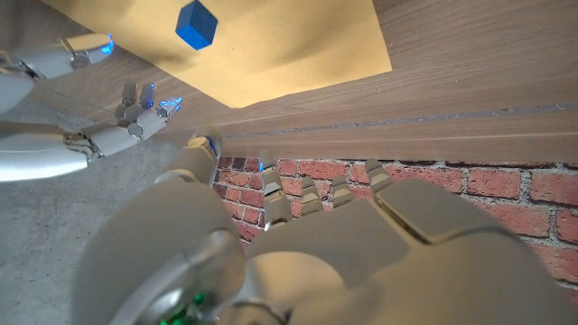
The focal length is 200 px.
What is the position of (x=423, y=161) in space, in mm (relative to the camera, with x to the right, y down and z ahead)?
(381, -16, 554)

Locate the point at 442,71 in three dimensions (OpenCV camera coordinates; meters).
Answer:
(0.177, -0.099, 0.225)

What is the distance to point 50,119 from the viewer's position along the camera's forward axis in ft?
2.132

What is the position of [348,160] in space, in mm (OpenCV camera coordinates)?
(212, -23, 671)

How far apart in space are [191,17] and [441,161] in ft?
2.022

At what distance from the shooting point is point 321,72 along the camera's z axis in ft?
0.848

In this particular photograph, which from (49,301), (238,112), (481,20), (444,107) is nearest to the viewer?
(481,20)

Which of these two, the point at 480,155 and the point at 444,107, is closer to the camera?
the point at 444,107

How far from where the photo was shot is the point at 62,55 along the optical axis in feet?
0.550

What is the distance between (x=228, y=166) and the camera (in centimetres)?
102.4

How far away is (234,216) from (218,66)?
0.758 metres

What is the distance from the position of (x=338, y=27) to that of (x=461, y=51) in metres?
0.123

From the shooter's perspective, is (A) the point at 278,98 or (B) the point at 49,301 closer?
(A) the point at 278,98

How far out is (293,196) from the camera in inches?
30.38

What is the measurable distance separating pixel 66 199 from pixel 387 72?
3.314ft

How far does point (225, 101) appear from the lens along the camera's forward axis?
15.38 inches

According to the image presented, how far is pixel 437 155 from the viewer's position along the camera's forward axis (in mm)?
495

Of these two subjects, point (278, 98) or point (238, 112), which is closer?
point (278, 98)

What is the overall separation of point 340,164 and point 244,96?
43.2 cm

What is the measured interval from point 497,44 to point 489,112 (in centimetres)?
14.5

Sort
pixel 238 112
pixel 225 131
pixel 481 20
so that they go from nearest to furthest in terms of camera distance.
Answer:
pixel 481 20 < pixel 238 112 < pixel 225 131

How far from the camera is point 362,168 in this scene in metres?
0.641

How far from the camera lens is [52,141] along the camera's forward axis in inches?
7.08
